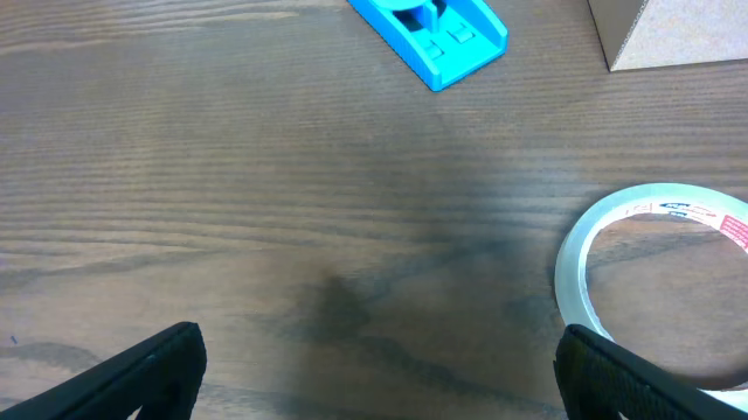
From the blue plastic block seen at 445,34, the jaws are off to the left as seen in the photo.
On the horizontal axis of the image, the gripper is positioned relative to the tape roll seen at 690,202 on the left.
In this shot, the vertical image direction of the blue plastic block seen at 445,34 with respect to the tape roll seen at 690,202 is up.
